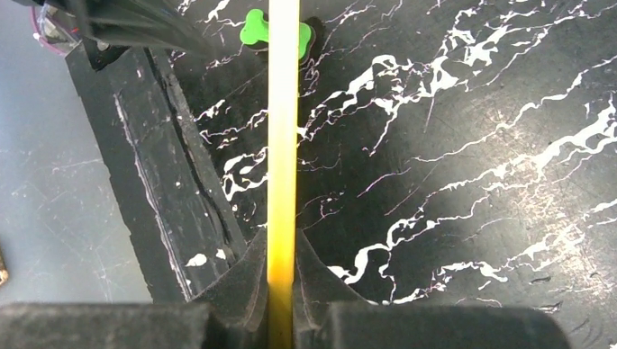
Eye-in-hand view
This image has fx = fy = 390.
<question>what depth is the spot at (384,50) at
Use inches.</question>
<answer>14.1 in</answer>
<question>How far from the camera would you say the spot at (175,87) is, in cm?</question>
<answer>45.2 cm</answer>
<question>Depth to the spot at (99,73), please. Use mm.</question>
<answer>495 mm</answer>
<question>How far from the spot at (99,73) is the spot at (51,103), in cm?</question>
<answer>10.2 cm</answer>
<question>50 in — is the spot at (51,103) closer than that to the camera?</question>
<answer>yes</answer>
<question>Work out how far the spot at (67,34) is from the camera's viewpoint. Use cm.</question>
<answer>51.4 cm</answer>
